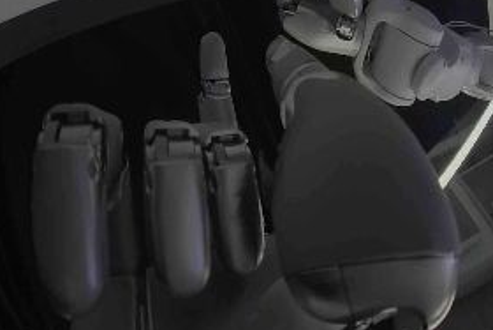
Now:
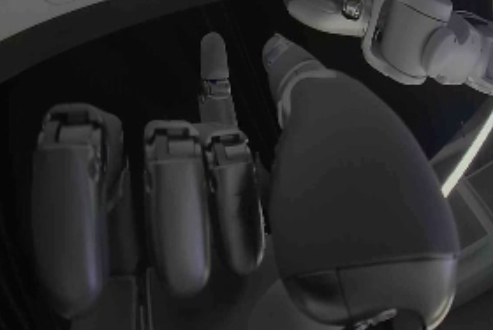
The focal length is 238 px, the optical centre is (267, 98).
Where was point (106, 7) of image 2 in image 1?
out of view
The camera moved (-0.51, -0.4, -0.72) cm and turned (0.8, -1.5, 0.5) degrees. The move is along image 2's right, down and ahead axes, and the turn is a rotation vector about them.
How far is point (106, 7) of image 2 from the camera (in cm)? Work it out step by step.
Match in image 1: out of view, so can't triangulate
Depth by eye ≈ 26.5 cm
